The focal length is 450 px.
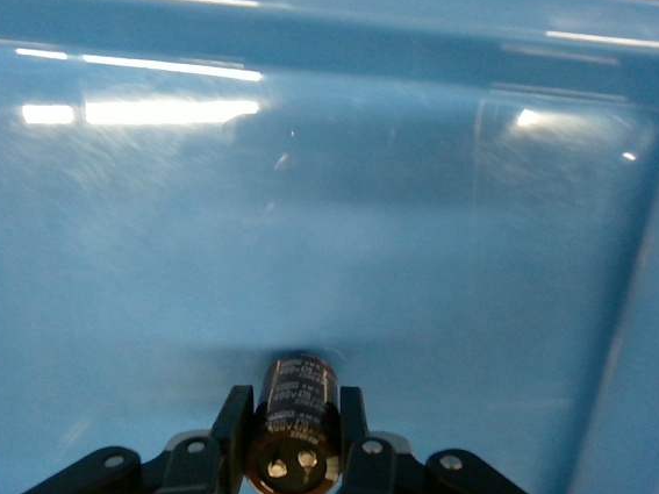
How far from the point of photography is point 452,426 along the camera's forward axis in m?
0.186

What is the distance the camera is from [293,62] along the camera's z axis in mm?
150

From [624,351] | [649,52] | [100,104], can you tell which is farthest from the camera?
[624,351]

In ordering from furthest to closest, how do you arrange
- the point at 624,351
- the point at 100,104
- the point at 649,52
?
the point at 624,351, the point at 100,104, the point at 649,52

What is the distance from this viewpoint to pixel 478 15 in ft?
0.415

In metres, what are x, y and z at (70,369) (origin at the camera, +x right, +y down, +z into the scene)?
(-0.105, 0.049, 0.178)

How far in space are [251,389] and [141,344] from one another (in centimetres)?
5.0

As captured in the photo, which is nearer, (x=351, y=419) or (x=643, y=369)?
(x=351, y=419)

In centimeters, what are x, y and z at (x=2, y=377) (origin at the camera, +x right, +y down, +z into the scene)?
(-13.3, 5.3, 17.8)

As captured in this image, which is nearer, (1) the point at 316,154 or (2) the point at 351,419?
(2) the point at 351,419

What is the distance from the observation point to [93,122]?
0.155 metres

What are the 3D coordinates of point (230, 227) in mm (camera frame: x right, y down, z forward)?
(-36, -7, 165)

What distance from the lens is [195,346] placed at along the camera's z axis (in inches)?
6.93

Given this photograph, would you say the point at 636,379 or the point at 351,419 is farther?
the point at 636,379

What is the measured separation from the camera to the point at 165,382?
18.0 cm

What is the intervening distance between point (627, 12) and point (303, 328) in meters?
0.141

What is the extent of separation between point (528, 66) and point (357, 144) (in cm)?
6.0

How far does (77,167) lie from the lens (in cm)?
15.9

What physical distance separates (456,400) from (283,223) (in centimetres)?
10.1

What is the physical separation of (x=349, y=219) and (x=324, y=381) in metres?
0.059

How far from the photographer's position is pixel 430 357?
17.9 centimetres

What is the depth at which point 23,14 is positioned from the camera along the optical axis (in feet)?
0.456

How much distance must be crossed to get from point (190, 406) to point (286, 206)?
0.303 feet
